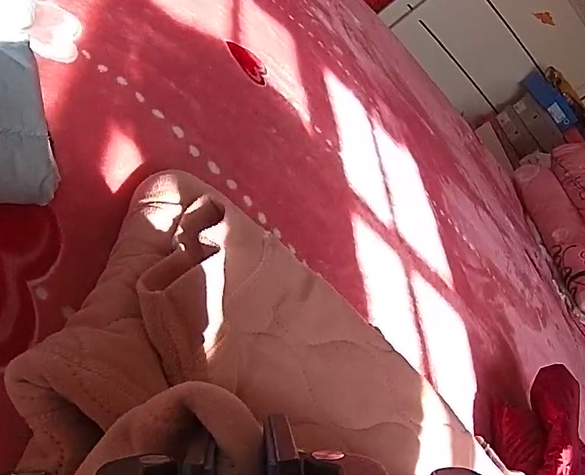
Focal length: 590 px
Input: From this vantage point, how far off is pixel (516,408)? In cm, please. Format: JSON
Output: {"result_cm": 52}
Input: What's the camera depth reading for pixel (479,112)? In cm, please. Format: JSON
Output: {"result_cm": 250}
Input: Pixel (398,155) — depth? In cm, please. Format: JSON
Output: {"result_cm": 69}
Input: Checking: how far is pixel (39,419) from my camera right now? In cm, please. Format: JSON
Output: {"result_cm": 15}
Input: is pixel (342,106) nearer to camera compared to pixel (550,62)
Format: JSON
Output: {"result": true}
Input: Work out how far pixel (317,169) is from the camera's viewpoint. In cm, please. Format: JSON
Output: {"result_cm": 46}
Input: Using depth, how far is pixel (479,112) from pixel (342,106)? In cm, please. Format: JSON
Output: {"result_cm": 209}
Input: Find the distance between pixel (550,62) and pixel (317,169). In cm, please. Format: JSON
Output: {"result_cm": 235}
